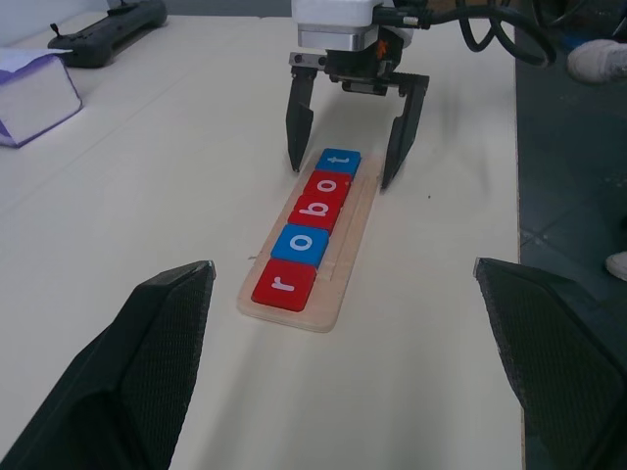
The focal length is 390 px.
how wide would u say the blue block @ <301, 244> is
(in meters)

0.03 m.

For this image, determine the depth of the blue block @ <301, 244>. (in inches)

10 in.

